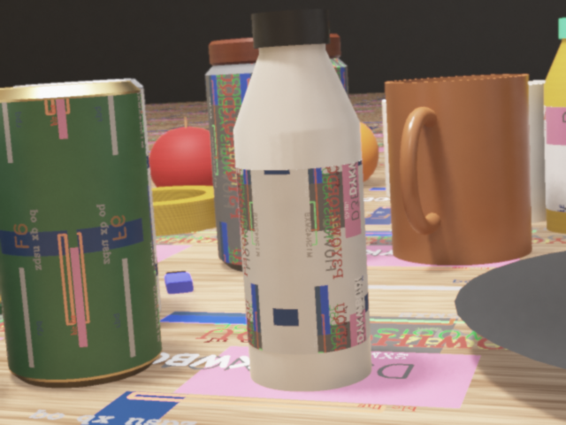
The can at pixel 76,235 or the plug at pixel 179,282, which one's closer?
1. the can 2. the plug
1. the can

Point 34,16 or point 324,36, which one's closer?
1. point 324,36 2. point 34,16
1. point 324,36

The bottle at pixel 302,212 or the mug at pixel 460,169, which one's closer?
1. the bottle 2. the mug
1. the bottle

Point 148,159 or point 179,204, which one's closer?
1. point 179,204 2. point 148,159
2. point 148,159

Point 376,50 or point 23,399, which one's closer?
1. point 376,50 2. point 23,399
2. point 23,399

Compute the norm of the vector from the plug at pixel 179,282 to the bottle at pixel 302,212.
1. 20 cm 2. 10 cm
1. 20 cm

